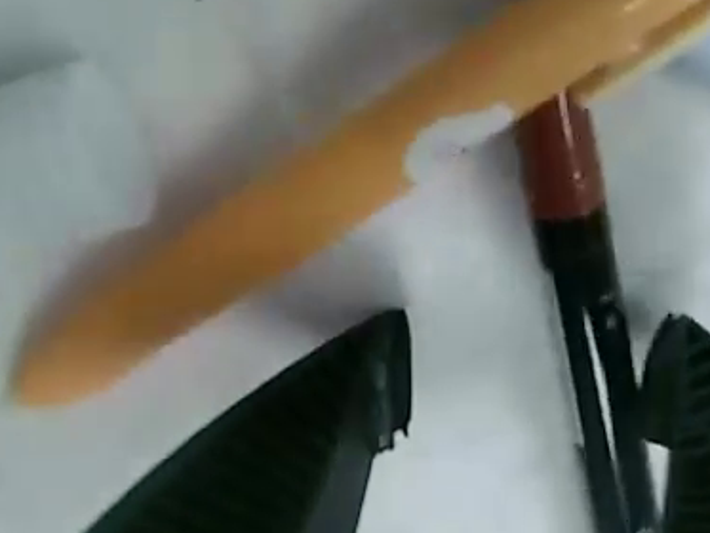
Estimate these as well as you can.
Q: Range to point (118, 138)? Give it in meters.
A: 0.128
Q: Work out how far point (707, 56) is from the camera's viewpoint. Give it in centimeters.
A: 12.1
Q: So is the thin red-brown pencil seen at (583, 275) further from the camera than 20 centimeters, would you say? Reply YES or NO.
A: NO
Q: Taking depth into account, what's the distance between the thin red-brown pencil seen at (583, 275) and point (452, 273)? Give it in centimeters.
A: 2.2
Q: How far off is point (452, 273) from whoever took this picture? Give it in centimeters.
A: 14.4
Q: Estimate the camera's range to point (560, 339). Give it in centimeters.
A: 15.0
